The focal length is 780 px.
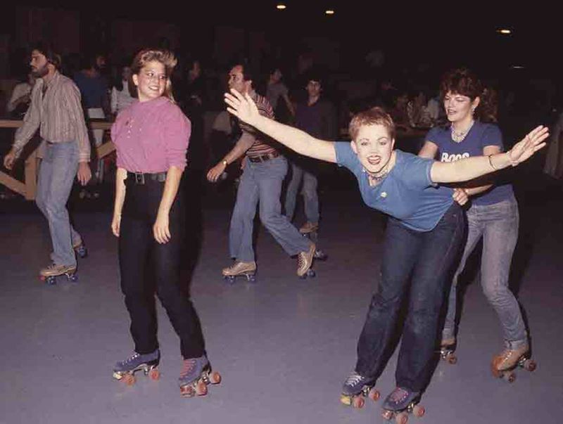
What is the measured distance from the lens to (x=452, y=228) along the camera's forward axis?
372cm

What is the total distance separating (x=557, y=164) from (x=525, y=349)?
10631 mm

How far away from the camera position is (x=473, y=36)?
2414 centimetres

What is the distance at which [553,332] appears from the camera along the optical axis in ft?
17.8

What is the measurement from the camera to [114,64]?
650 inches

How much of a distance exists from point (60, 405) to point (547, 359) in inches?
115

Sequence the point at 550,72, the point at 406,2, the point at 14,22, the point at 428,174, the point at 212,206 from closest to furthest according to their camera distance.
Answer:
1. the point at 428,174
2. the point at 212,206
3. the point at 14,22
4. the point at 406,2
5. the point at 550,72

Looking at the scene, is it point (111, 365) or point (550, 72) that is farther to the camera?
point (550, 72)

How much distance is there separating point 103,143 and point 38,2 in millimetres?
8071

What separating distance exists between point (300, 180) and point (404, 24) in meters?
16.1

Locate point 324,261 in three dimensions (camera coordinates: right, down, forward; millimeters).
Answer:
(408, 471, 7355)

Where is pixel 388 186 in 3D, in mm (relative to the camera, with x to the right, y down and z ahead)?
(489, -115, 3557)

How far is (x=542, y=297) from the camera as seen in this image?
6363 mm

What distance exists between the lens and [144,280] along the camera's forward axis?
13.3 feet

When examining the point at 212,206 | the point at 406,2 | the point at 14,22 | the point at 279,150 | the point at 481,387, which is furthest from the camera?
the point at 406,2

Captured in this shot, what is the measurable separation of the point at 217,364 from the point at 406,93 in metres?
9.05

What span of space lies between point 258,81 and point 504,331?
9.29 feet

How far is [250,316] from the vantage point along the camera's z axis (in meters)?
5.54

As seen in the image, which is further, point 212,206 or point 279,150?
point 212,206

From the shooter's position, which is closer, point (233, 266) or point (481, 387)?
point (481, 387)

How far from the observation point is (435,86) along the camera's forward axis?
54.5ft

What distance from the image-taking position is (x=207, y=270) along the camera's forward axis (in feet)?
22.4

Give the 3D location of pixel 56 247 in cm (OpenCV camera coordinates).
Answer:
(-176, 28, 611)
